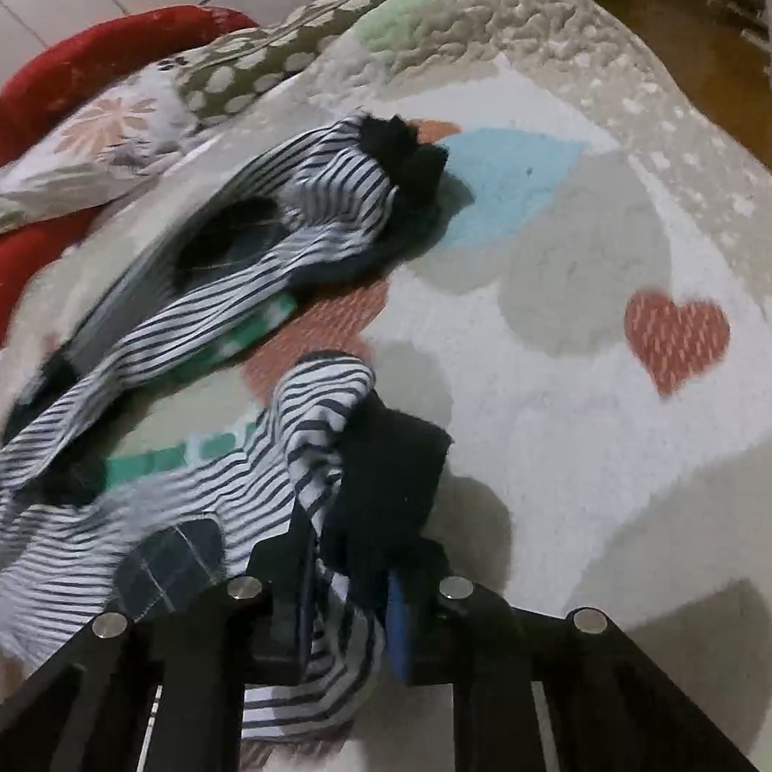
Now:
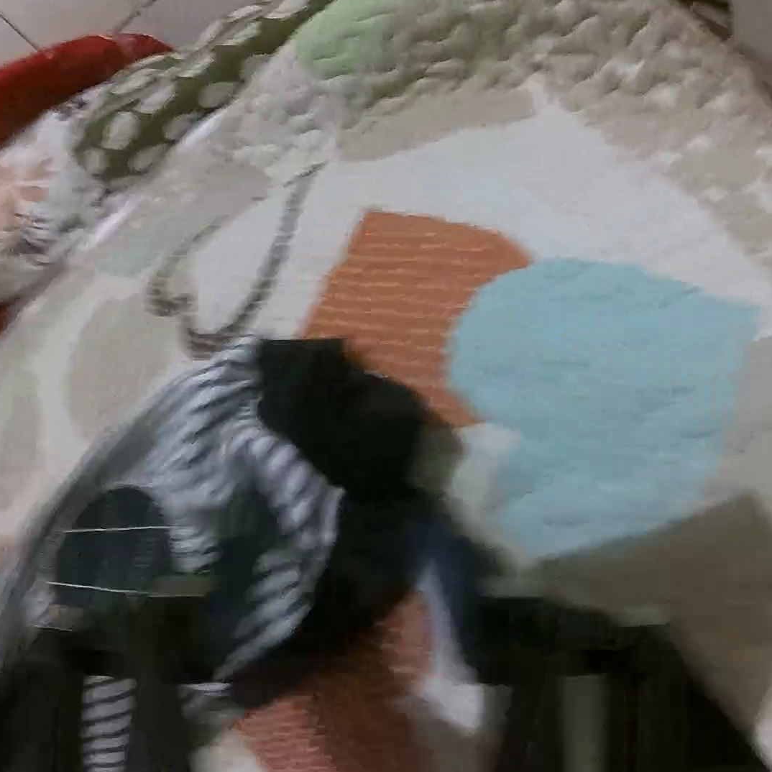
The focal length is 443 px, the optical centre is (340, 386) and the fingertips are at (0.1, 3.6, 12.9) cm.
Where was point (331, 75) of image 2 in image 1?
[376, 50]
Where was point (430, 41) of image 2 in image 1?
[439, 30]
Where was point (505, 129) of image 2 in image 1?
[479, 82]
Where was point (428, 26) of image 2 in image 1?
[438, 21]
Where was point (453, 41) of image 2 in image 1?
[454, 31]
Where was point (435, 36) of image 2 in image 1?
[443, 27]
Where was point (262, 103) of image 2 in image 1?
[330, 65]
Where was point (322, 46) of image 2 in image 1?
[372, 31]
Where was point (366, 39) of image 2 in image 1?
[400, 28]
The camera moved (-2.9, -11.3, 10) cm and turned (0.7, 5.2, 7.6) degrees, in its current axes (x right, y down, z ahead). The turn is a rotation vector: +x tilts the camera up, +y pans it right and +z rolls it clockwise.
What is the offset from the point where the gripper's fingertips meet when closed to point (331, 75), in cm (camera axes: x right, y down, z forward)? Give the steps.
Match in image 1: (376, 50)
Lens distortion: significant, but it mostly cancels in the depth
Without the rotation = (376, 50) rotated by (-0.7, -5.2, -7.6) degrees = (292, 59)
Parallax in x = 292 - 331 = -39 px
Pixels from centre = 292 - 340 = -48 px
Depth = (focal length × move right - pixels from centre × move ahead) / parallax = (443 × (-2.9) - (-48) × 10) / (-39) = (-1284.7 - (-480)) / (-39) = -804.7 / (-39) = 20.6 cm
Right of the camera ≈ -0.5 cm
Down from the camera ≈ -17.7 cm
Offset = (right, down, depth) - fingertips = (-0.5, -17.7, 20.6) - (0.1, 3.6, 12.9) = (-0.6, -21.3, 7.7) cm
Between the fingers? no
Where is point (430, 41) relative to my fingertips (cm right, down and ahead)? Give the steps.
Match in image 1: (439, 30)
Lens distortion: significant, but it mostly cancels in the depth
Without the rotation = (439, 30) rotated by (-0.7, -5.2, -7.6) degrees = (351, 36)
Parallax in x = 351 - 430 = -79 px
Pixels from centre = 351 - 340 = 11 px
Depth = (focal length × move right - pixels from centre × move ahead) / parallax = (443 × (-2.9) - 11 × 10) / (-79) = (-1284.7 - 110) / (-79) = -1394.7 / (-79) = 17.7 cm
Right of the camera ≈ 4.7 cm
Down from the camera ≈ -18.1 cm
Offset = (right, down, depth) - fingertips = (4.7, -18.1, 17.7) - (0.1, 3.6, 12.9) = (4.6, -21.7, 4.8) cm
Between the fingers? no
